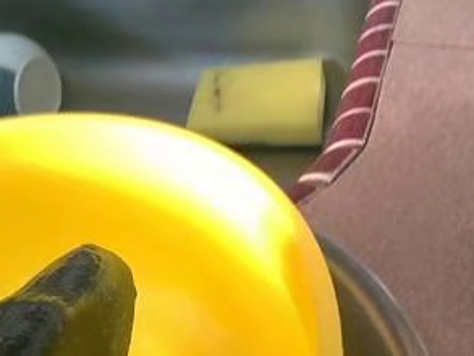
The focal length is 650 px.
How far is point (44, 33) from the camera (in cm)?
51.6
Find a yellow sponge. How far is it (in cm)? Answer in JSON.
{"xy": [269, 104], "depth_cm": 45.9}
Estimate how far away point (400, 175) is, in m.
0.204
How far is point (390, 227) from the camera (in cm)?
18.9
